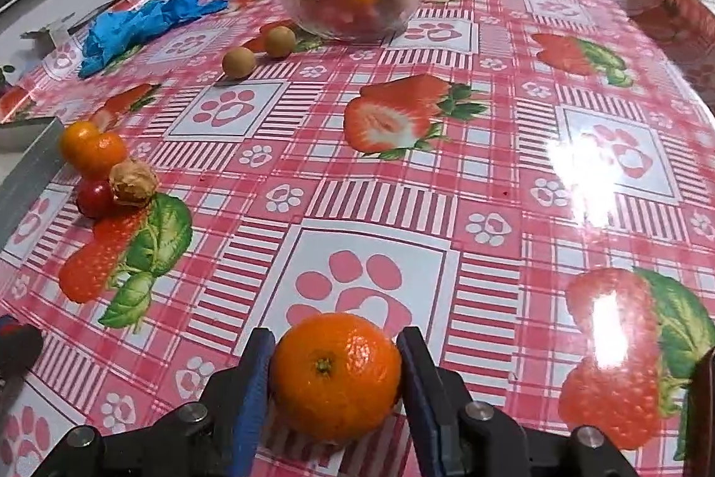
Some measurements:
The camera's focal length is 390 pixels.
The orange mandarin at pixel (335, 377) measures 4 centimeters across.
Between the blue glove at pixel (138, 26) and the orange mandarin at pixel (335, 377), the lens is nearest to the orange mandarin.
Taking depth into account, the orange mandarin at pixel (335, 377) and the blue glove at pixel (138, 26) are 48 centimeters apart.
